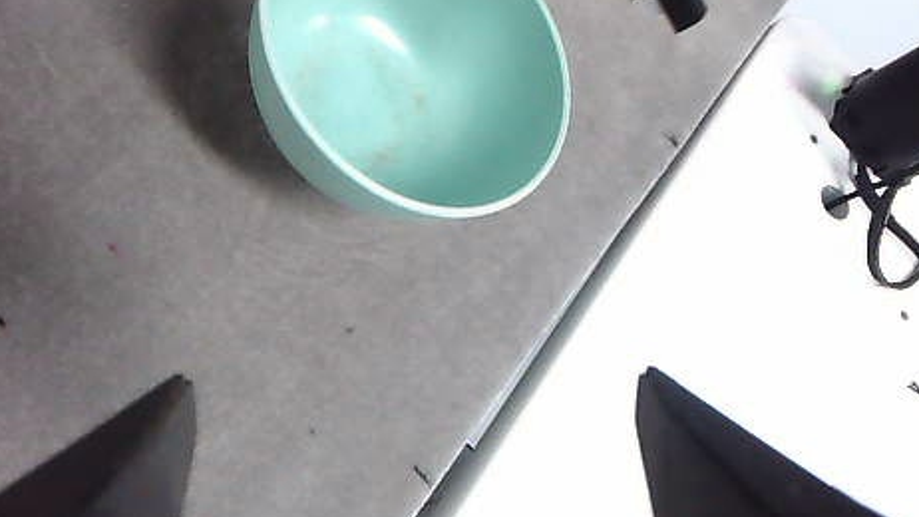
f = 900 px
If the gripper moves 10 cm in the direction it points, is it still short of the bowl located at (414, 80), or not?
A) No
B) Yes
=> B
